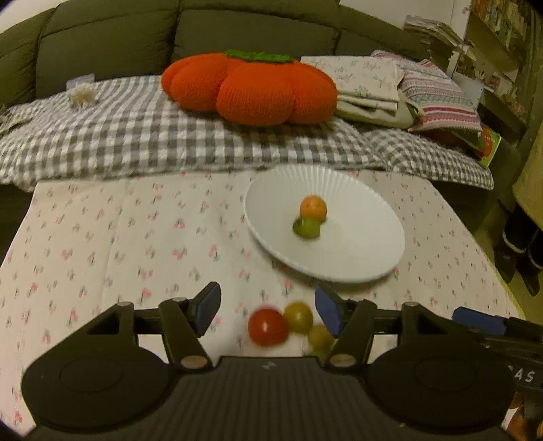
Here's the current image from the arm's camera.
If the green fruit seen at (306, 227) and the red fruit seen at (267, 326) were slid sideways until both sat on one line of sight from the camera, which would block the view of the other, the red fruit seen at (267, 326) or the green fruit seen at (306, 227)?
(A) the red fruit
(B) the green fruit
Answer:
(A)
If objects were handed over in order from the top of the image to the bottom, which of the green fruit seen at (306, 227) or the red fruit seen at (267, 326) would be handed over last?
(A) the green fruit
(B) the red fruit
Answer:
(B)
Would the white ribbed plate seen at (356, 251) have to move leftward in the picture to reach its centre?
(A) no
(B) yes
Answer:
(B)
